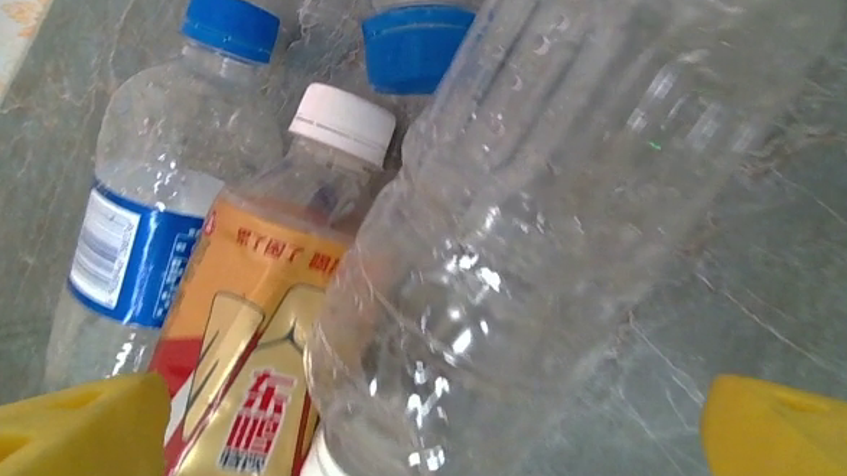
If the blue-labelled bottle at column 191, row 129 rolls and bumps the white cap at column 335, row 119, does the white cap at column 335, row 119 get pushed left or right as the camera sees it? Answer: Right.
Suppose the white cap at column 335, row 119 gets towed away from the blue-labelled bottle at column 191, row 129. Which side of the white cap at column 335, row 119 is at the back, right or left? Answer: Left.
